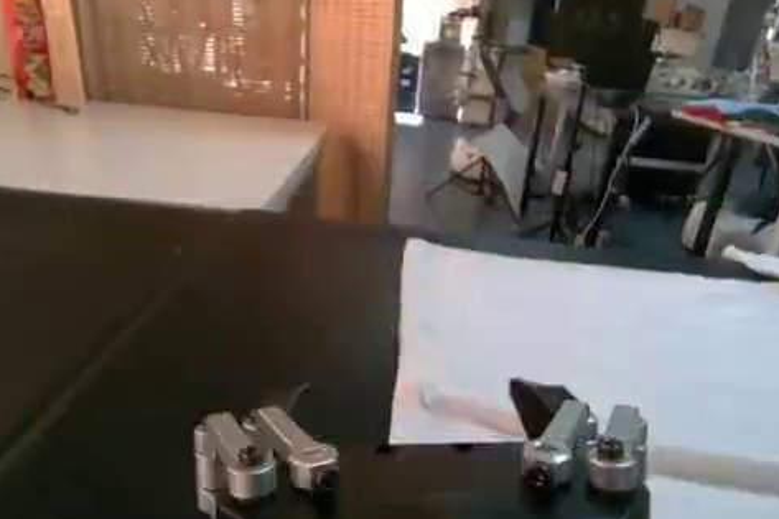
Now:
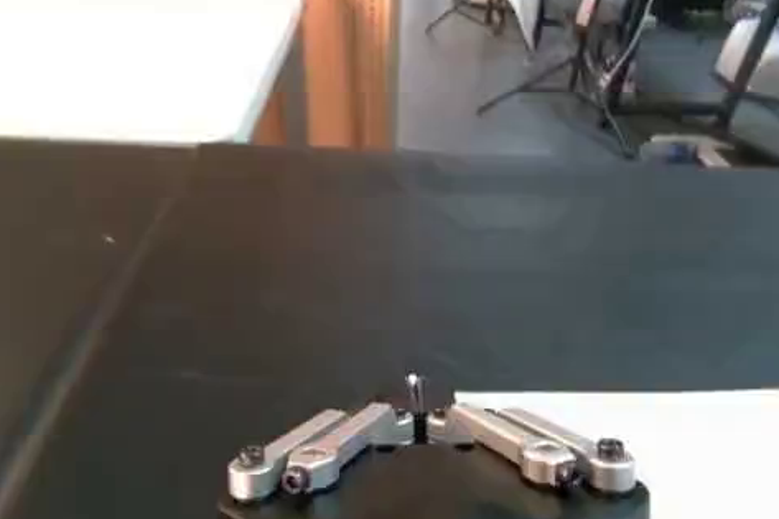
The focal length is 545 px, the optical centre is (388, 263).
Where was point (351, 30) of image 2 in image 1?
[355, 170]
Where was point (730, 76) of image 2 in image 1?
[690, 243]
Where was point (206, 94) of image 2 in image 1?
[246, 187]
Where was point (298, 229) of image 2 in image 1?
[303, 253]
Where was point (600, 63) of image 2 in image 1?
[574, 227]
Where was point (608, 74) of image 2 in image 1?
[581, 236]
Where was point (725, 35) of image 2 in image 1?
[687, 213]
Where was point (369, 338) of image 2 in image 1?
[342, 303]
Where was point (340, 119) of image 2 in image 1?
hidden
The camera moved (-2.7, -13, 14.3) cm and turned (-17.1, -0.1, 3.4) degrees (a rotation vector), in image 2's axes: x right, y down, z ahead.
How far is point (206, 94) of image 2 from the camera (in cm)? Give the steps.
Match in image 1: (246, 187)
Lens distortion: small
With the camera's turn undone = (246, 187) rotated by (17.1, 0.1, -3.4) degrees = (224, 18)
Parallax in y = 18 − 94 = -76 px
Pixels from centre = 18 − 263 = -245 px
Depth = (focal length × move down − pixels from centre × move ahead) ÷ parallax = (545 × (-13) − (-245) × 14.3) ÷ (-76) = (-7085 − (-3503.5)) ÷ (-76) = -3581.5 ÷ (-76) = 47.1 cm
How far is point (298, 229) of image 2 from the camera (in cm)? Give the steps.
Match in image 1: (303, 253)
Lens distortion: small
With the camera's turn undone = (303, 253) rotated by (17.1, 0.1, -3.4) degrees = (294, 90)
Parallax in y = 90 − 229 = -139 px
Pixels from centre = 90 − 263 = -173 px
Depth = (focal length × move down − pixels from centre × move ahead) ÷ parallax = (545 × (-13) − (-173) × 14.3) ÷ (-139) = (-7085 − (-2473.9)) ÷ (-139) = -4611.1 ÷ (-139) = 33.2 cm
